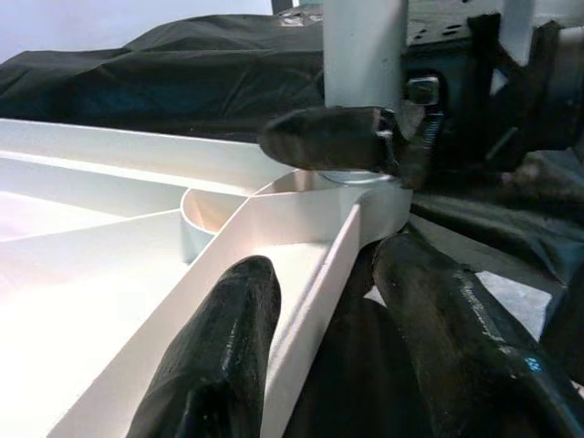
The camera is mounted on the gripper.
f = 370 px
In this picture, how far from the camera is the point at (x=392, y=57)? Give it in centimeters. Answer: Approx. 15.9 centimeters
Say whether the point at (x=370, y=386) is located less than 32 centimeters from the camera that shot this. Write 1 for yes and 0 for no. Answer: 1
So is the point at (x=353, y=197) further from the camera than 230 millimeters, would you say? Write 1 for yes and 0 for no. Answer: 0
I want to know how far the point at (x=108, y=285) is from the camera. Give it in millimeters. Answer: Approx. 189 millimeters
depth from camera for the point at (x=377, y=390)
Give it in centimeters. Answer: Approx. 13.6 centimeters
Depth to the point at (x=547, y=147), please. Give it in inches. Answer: Approx. 5.3 inches
